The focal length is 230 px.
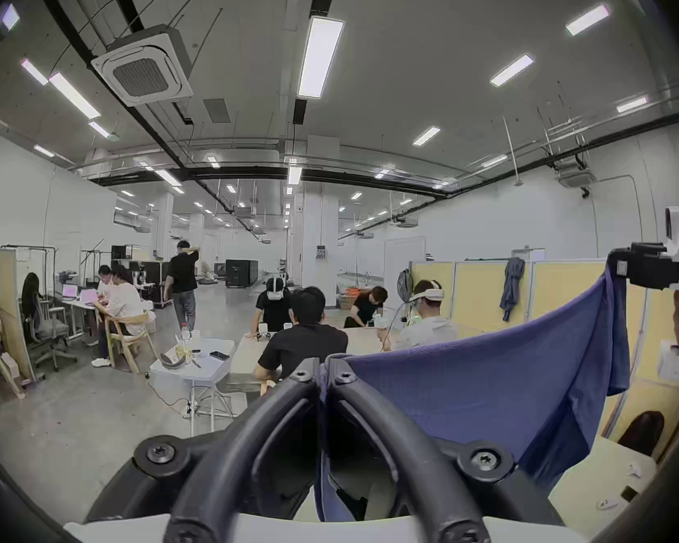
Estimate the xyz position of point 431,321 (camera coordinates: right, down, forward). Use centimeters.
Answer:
(59.8, 32.4, 140.8)

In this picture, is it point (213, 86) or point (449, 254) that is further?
point (449, 254)

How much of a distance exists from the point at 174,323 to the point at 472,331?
5060mm

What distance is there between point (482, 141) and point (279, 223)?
711.9cm

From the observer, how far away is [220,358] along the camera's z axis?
4.283 ft

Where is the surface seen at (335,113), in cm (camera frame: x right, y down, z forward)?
(-6.5, -408.7, 506.9)

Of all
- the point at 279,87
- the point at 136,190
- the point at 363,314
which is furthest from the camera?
the point at 136,190

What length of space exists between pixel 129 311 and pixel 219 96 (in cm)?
496.9

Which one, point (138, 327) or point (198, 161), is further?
point (198, 161)

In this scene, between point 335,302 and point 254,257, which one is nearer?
point 335,302

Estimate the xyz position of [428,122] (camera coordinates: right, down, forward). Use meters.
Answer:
(2.499, -4.017, 5.160)

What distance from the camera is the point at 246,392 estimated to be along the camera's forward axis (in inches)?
61.54

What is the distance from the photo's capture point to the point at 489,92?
11.175 ft

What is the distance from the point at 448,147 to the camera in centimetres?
628.5

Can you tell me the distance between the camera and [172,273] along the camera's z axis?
2.83 meters

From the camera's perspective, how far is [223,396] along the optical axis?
60.43 inches

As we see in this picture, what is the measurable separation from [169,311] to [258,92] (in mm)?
5667

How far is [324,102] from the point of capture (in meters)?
4.58

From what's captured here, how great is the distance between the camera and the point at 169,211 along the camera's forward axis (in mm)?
5679

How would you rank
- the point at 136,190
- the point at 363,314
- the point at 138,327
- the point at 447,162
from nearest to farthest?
1. the point at 138,327
2. the point at 363,314
3. the point at 136,190
4. the point at 447,162

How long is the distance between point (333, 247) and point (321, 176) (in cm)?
201.6

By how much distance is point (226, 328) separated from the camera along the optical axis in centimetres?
414.3

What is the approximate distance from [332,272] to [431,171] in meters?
5.19
